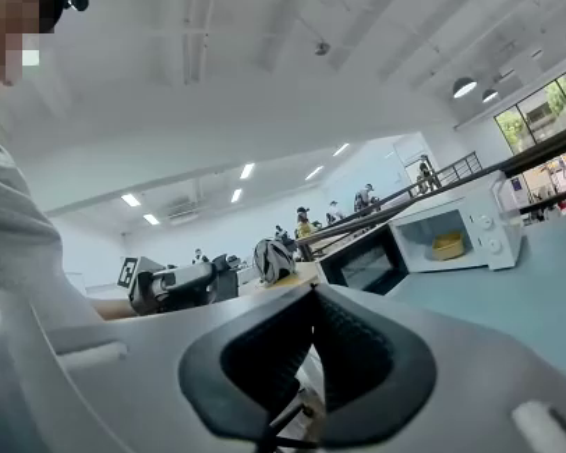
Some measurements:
<question>Distance to point (386,80) exceeds distance to point (332,4) by how much? Measure in meters.</question>
<answer>1.79 m</answer>
<question>Distance to point (389,78) exceeds distance to point (409,55) by how much? Measure in meters.</question>
<answer>0.76 m</answer>
<question>Distance to point (430,77) exceeds distance to point (300,48) by how much? Measure in meters.</question>
<answer>0.83 m</answer>
<question>So how far away from us is point (234,271) in this picture? Measure in meters.</question>
<answer>2.19 m</answer>
<question>How far is point (430,77) to point (332,4)? Measure in meters.</question>
<answer>3.25 m</answer>
<question>how far away is point (409,55) from point (234,271)
Measure in meters.</question>
<answer>4.78 m</answer>
